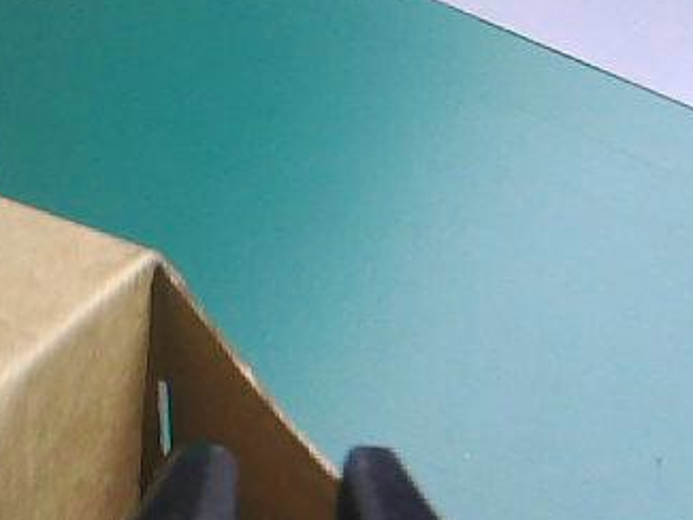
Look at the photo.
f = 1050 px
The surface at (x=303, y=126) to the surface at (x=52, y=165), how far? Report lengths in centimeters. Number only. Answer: 12.8
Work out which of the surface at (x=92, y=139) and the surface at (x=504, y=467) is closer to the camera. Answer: surface at (x=504, y=467)
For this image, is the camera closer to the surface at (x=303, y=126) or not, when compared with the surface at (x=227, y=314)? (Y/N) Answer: N
